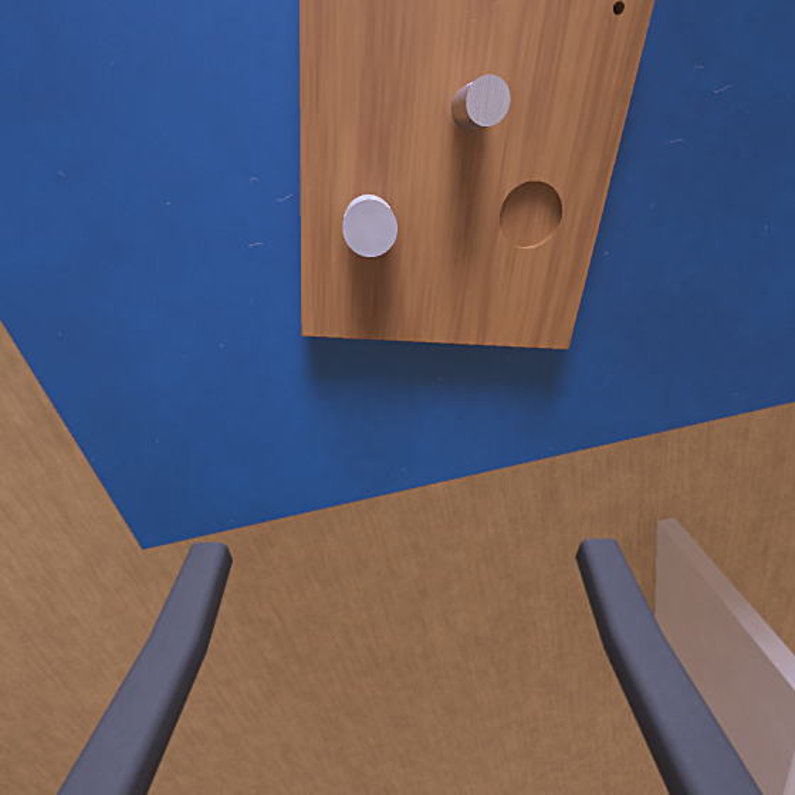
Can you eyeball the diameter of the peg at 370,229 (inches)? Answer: 1 inch.
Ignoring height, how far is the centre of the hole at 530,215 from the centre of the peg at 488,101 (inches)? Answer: 2 inches.
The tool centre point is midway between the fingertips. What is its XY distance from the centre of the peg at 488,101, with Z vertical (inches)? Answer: 4 inches.
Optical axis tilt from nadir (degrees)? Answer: 27 degrees.
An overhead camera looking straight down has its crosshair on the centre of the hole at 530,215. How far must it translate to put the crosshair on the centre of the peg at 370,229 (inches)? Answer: 3 inches.
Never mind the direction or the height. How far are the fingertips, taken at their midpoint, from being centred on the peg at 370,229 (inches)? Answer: 2 inches.
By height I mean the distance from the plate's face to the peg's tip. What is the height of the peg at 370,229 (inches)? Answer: 1 inch.
